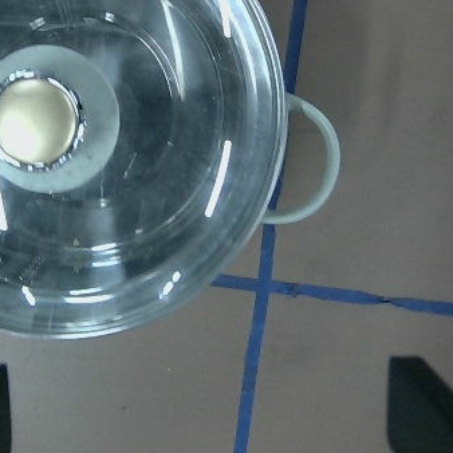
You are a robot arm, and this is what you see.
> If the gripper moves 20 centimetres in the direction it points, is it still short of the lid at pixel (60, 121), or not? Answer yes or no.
No.
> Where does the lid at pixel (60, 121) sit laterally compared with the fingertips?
Left: 5.1 centimetres.
